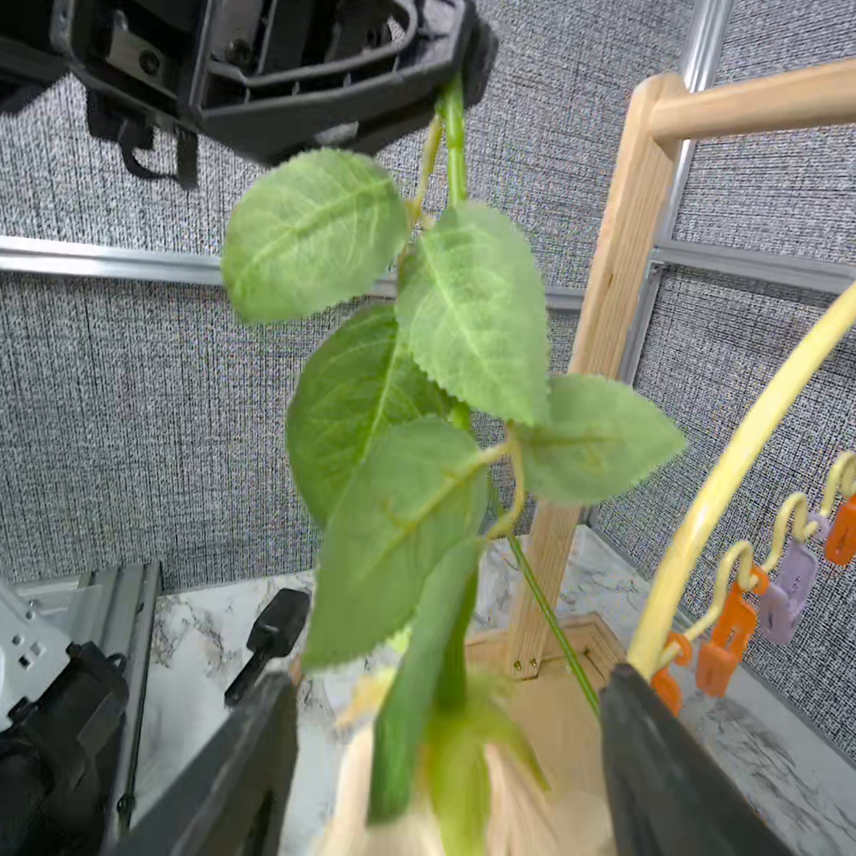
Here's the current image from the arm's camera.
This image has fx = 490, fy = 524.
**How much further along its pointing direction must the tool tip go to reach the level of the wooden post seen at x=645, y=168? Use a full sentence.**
Only counting the approach direction, the wooden post seen at x=645, y=168 is forward of the fingertip plane by 16 inches.

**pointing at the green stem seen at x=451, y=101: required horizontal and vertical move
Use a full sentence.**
Aligning the claw with the green stem seen at x=451, y=101 in the gripper frame takes 0 inches to the right and 4 inches up.

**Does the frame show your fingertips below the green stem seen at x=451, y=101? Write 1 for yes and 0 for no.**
1.

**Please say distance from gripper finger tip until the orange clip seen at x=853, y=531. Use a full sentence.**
Measured from the fingertips, the orange clip seen at x=853, y=531 is 13 inches away.

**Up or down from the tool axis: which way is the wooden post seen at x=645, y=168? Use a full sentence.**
In the gripper frame, the vertical direction toward the wooden post seen at x=645, y=168 is up.

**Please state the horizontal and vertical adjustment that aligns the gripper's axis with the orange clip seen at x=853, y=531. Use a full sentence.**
To line the gripper up with the orange clip seen at x=853, y=531 in its own frame, it should move 10 inches to the right and 4 inches down.

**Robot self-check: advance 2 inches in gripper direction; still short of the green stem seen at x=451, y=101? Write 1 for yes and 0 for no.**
1

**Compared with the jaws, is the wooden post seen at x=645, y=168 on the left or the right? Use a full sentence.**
Relative to my fingers, the wooden post seen at x=645, y=168 is on my right.

